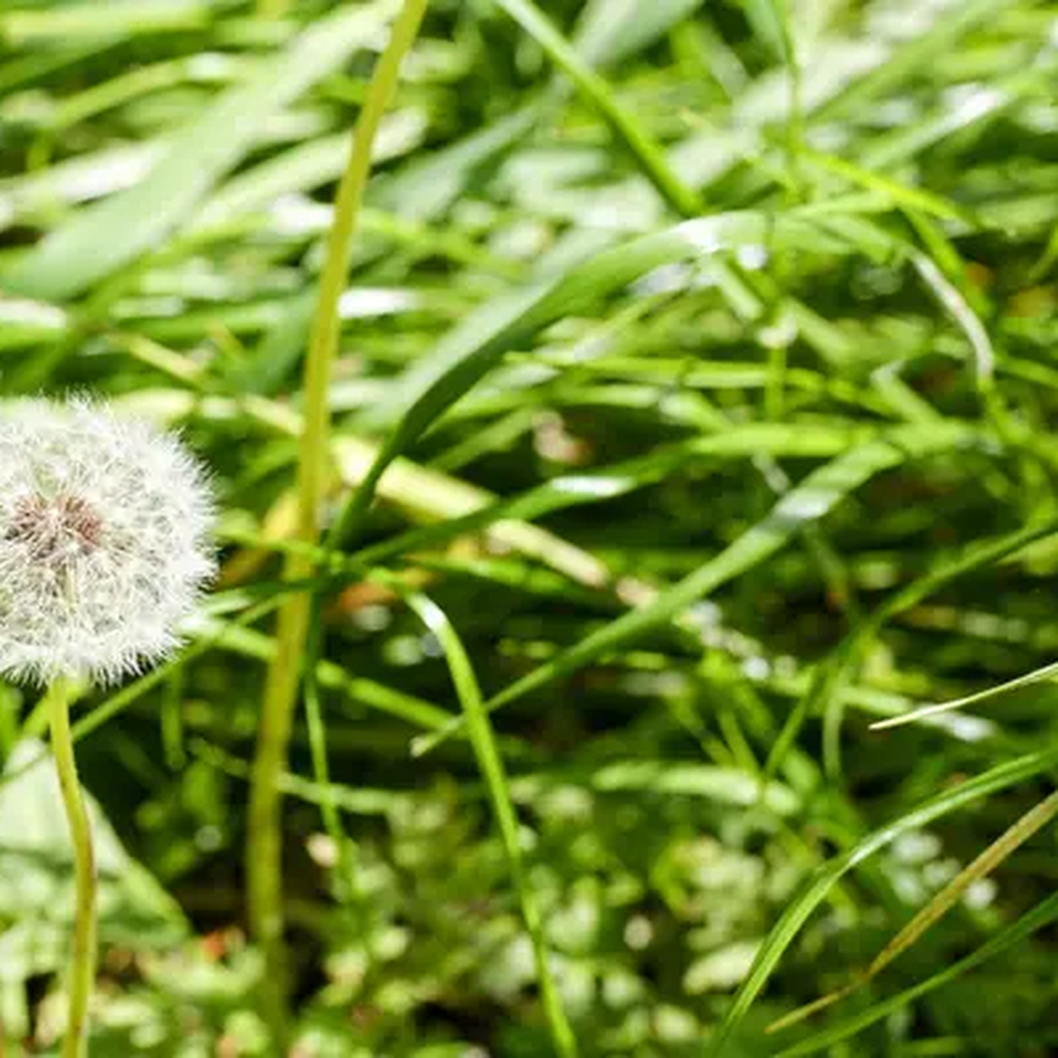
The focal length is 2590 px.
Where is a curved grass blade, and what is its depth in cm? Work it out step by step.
Position in the image: (739, 551)
Edge pixels: (416, 752), (945, 424)
Apparent size = sqrt((945 - 416)^2 + (752 - 424)^2) = 622 px
Actual size: about 10.1 cm
Distance from the camera = focal length * actual size / apparent size = 2590 * 10.1 / 622 = 42.1 cm
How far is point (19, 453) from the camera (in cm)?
36.0
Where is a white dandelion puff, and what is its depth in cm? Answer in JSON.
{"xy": [54, 538], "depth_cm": 35.0}
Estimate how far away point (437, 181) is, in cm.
52.0
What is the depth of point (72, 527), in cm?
35.2
